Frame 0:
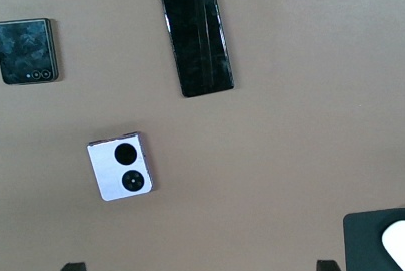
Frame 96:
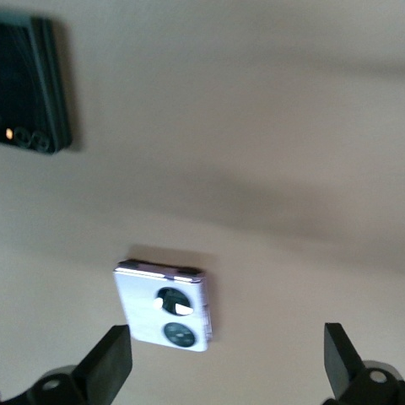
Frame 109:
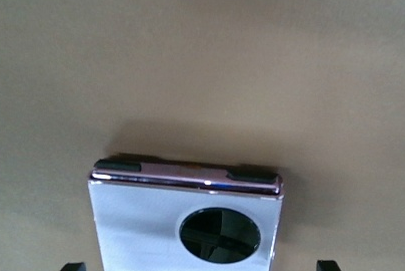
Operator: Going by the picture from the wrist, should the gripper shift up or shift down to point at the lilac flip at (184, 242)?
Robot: Needs to go up.
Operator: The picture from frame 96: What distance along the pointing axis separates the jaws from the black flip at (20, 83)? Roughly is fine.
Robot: 5 cm ahead.
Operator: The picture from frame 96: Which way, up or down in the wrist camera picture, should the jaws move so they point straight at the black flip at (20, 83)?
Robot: It's up.
